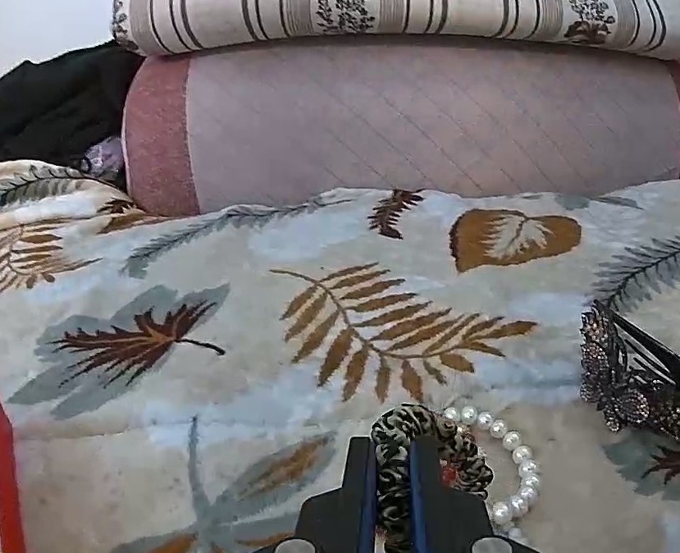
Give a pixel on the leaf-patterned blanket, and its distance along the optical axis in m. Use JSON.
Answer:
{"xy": [250, 297], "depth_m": 0.362}

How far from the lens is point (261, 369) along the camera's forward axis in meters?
0.29

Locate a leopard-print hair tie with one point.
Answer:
[397, 510]

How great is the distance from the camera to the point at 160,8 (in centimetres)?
47.1

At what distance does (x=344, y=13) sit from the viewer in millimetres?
475

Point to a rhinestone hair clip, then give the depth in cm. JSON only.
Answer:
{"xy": [634, 379], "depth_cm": 22.3}

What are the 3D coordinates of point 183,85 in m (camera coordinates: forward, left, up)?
(0.546, 0.187, 0.226)

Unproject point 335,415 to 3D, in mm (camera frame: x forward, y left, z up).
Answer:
(257, 3, -72)

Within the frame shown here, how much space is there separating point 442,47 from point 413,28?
0.162ft

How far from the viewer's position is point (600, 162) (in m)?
0.56

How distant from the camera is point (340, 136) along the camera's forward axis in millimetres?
551

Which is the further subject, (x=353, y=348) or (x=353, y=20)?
(x=353, y=20)

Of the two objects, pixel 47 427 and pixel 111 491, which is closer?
pixel 111 491

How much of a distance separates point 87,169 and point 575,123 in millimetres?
609

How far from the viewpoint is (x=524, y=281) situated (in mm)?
362

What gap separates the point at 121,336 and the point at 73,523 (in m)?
0.15

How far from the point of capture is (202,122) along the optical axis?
547 millimetres

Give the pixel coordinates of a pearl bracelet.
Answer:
[521,461]

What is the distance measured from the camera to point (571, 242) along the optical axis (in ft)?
1.38

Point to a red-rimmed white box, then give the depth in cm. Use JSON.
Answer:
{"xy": [8, 514], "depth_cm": 17.3}

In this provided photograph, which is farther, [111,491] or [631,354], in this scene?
[631,354]

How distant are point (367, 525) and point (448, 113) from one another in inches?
20.71
